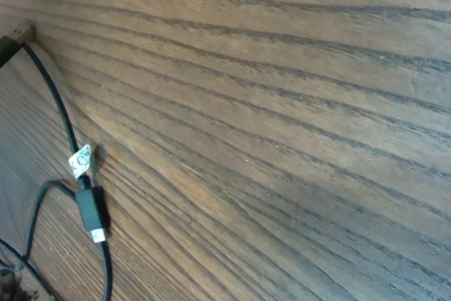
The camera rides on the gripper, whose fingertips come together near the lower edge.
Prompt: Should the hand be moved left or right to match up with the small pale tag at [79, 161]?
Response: Left, as far as I can tell.

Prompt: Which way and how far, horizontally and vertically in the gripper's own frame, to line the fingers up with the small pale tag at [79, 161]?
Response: It's 83 mm to the left and 29 mm down.

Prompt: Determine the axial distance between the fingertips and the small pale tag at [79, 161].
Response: Looks like 117 mm.

